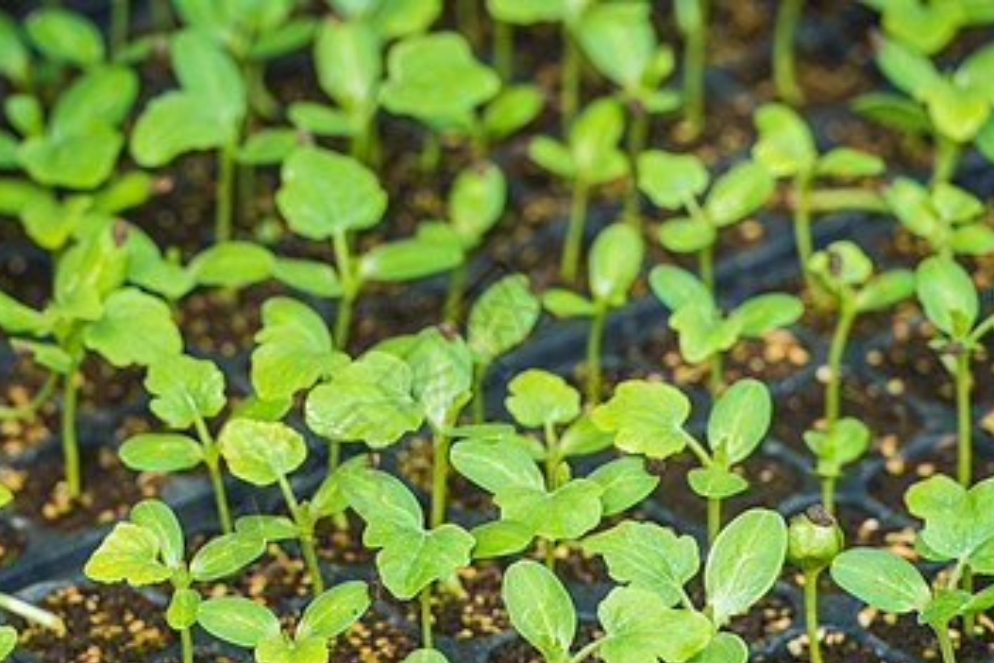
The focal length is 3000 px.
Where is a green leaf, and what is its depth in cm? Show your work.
Location: (882, 579)
Endpoints: (833, 562), (930, 599)
Apparent span = √((930 − 833)² + (599 − 562)²) = 104 px
Actual span ≈ 2.4 cm
Depth = focal length × actual span / apparent span = 3000 × 2.4 / 104 = 69.2 cm
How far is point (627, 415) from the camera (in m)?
0.73
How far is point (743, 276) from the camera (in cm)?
89.6
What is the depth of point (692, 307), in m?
0.78
